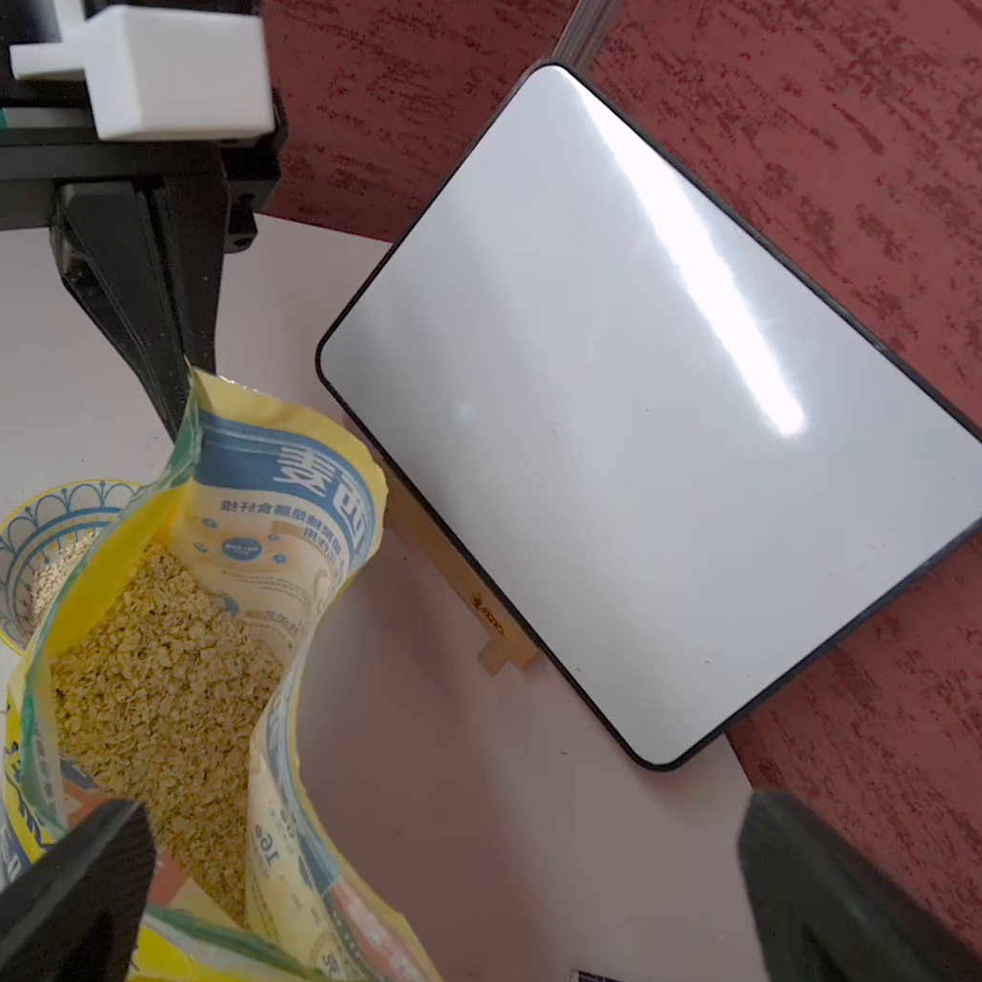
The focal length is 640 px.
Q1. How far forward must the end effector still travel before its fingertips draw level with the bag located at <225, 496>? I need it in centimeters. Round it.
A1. 14 cm

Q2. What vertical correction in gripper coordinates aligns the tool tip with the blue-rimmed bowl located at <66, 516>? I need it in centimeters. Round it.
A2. down: 12 cm

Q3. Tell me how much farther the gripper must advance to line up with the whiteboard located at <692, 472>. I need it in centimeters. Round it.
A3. 34 cm

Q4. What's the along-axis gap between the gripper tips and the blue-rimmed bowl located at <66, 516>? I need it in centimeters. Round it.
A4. 28 cm

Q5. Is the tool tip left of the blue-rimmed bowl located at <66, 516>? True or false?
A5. false

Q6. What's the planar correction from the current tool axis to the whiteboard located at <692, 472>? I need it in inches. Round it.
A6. right: 7 in, then down: 4 in

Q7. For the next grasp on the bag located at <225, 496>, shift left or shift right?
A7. left

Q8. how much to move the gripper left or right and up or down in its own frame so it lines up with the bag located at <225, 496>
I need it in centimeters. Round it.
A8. left: 8 cm, then down: 2 cm

